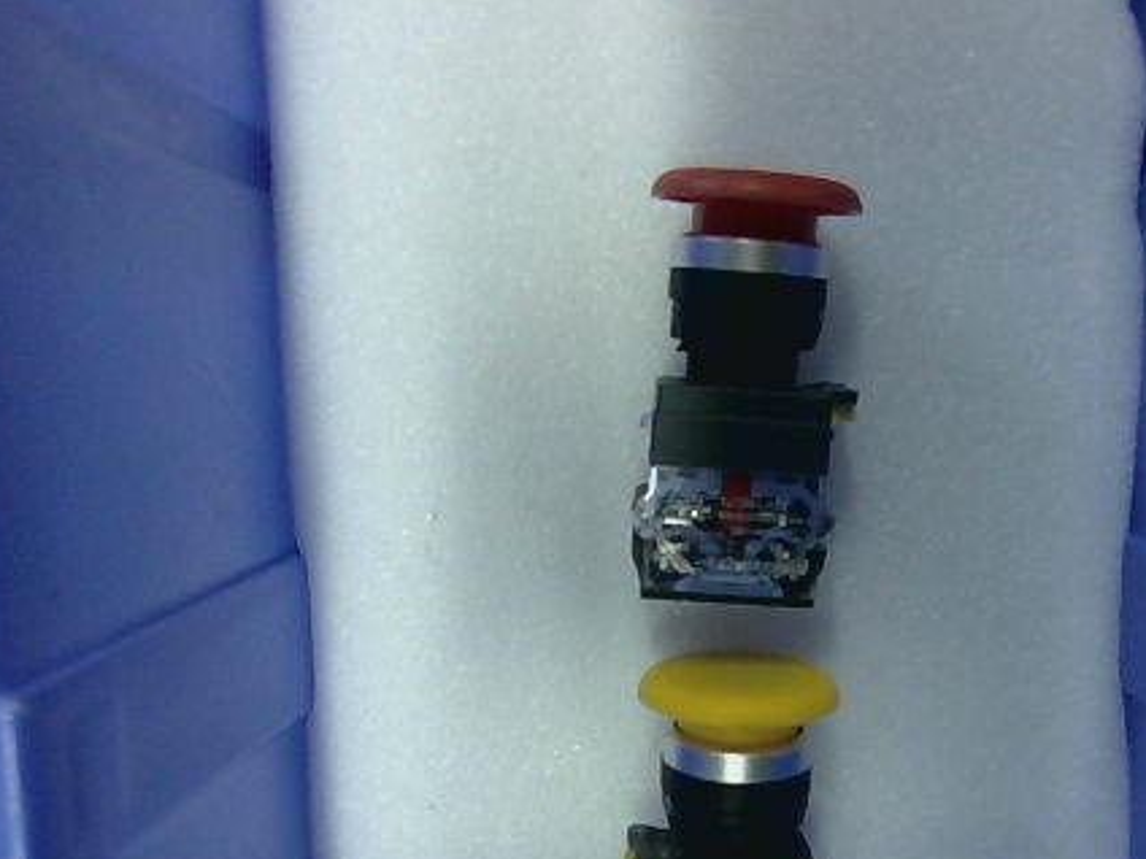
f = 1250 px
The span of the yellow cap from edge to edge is 2 cm.
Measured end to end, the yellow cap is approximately 4 cm.
